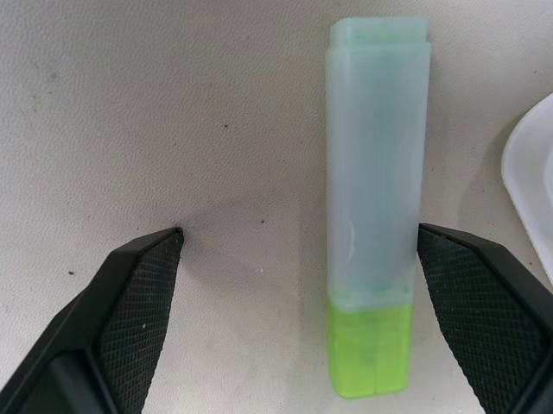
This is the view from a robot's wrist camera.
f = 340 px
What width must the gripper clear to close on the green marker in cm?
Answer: roughly 2.4 cm
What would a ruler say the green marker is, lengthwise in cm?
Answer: roughly 10.3 cm
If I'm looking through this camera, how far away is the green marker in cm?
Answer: roughly 9.1 cm
